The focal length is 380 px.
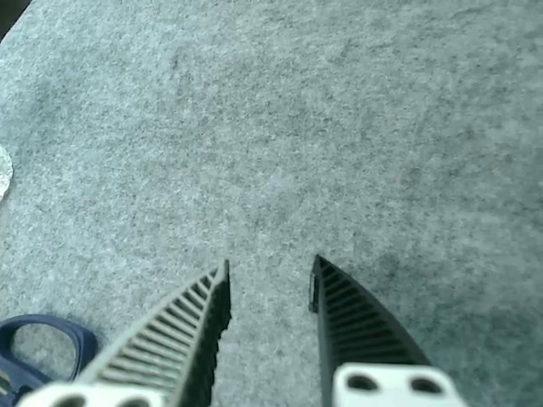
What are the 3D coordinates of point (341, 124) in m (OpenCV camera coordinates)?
(0.038, -0.036, 0.187)

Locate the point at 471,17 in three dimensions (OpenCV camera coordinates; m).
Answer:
(0.098, -0.085, 0.181)

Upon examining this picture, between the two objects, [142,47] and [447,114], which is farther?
[142,47]

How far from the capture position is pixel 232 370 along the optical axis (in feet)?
0.55

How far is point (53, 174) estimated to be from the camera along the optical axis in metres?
0.25

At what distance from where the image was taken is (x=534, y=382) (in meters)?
0.13

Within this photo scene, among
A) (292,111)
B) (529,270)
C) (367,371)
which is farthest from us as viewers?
(292,111)

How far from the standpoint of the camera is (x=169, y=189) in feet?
0.69

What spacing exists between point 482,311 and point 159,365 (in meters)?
0.12

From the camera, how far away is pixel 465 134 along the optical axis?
0.545ft

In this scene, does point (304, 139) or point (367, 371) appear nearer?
point (367, 371)

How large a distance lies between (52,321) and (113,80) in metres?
0.15

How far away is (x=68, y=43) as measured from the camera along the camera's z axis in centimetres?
28.5

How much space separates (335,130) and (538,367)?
12.3 centimetres

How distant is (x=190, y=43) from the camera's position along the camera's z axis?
0.24 metres

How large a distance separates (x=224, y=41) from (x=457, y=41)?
0.412ft

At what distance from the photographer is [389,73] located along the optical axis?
7.33 inches
